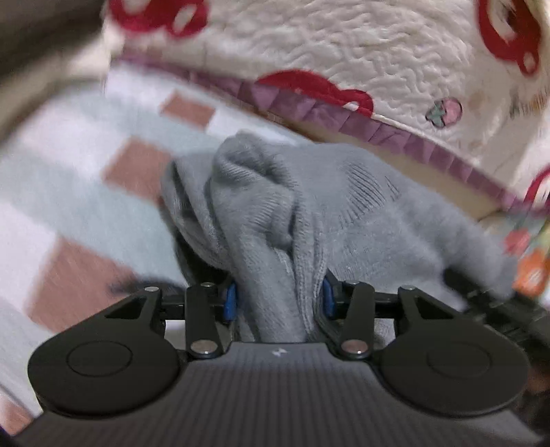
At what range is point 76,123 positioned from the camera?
20.9 centimetres

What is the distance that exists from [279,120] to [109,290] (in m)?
0.35

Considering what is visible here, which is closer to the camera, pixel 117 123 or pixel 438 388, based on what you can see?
pixel 438 388

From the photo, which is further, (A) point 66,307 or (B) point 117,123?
(B) point 117,123

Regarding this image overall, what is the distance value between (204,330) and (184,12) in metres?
0.41

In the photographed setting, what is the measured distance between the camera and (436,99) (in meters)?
0.35

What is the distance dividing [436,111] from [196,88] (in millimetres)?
408

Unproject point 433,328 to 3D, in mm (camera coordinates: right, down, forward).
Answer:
(48, 35, 63)

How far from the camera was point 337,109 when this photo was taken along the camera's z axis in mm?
388

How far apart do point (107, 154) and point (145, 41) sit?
0.24 metres

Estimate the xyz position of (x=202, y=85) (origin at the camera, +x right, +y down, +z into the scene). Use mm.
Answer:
(-121, -207, 364)

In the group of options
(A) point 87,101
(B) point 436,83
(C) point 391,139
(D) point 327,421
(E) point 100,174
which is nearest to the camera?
(D) point 327,421

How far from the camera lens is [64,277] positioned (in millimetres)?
135

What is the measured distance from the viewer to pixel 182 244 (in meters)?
0.20

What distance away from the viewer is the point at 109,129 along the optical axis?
23.0cm

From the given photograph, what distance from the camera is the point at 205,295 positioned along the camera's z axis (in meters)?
0.09

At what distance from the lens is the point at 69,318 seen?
0.12 meters

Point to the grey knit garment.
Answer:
(309,206)
